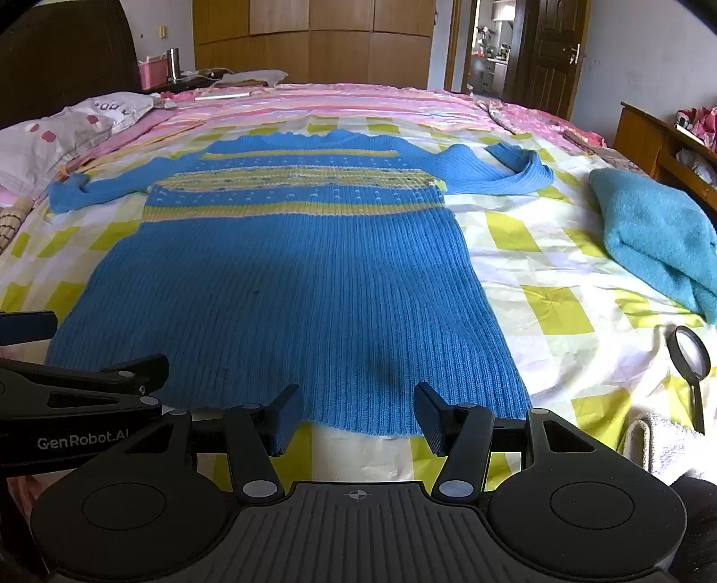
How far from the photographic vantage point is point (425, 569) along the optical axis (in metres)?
0.04

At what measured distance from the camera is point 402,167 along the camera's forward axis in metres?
0.39

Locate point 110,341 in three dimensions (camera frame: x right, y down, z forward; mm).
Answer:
(-175, 23, 189)

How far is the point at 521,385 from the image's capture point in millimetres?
182

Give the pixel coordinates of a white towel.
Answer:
(663, 449)

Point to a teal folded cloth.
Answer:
(659, 238)

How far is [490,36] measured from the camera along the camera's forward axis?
413.2cm

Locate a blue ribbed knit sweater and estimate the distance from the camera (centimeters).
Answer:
(287,278), 24.0 centimeters

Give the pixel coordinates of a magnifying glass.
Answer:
(690, 359)

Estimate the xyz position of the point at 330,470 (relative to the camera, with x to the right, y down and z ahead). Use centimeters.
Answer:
(-1.4, 7.9, 15.2)

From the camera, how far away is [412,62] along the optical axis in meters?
1.84

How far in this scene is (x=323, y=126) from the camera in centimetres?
54.8

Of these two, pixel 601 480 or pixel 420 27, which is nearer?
pixel 601 480

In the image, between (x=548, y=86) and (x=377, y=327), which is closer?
(x=377, y=327)

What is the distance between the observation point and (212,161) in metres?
0.40

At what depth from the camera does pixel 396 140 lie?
0.46 meters

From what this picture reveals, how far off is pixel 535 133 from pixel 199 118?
957 mm

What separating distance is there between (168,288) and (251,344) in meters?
0.09

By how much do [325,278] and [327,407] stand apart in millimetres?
101

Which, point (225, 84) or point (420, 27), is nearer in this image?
point (225, 84)

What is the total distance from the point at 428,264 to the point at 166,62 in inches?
70.32
